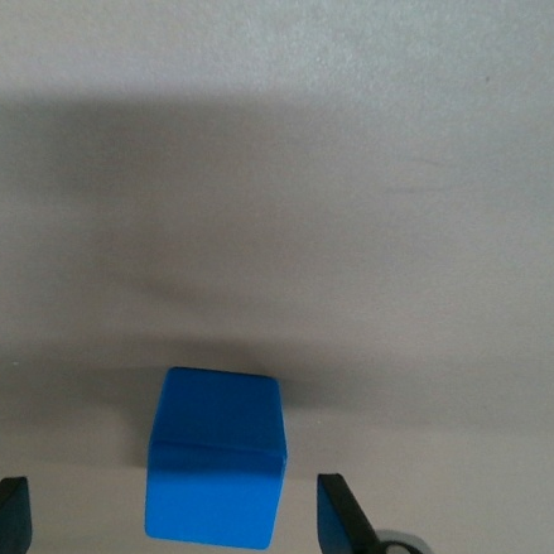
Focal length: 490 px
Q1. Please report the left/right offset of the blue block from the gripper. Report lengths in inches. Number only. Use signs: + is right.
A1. +0.6

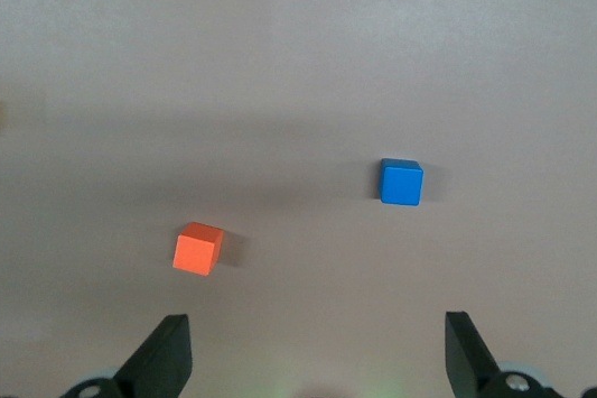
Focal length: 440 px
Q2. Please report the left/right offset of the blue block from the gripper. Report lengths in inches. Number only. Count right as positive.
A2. +3.4

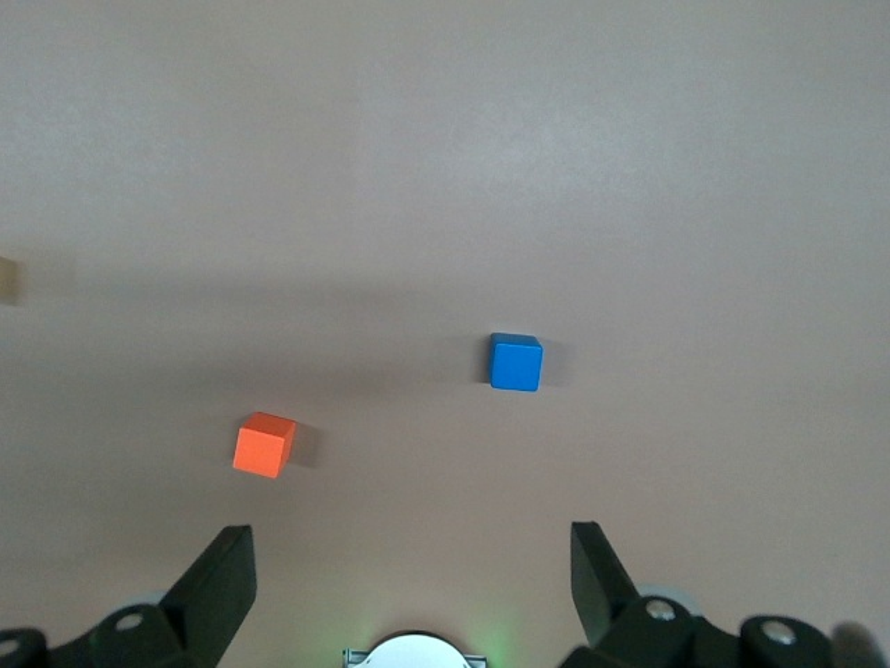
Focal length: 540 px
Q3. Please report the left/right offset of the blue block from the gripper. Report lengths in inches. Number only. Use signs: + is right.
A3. +3.4

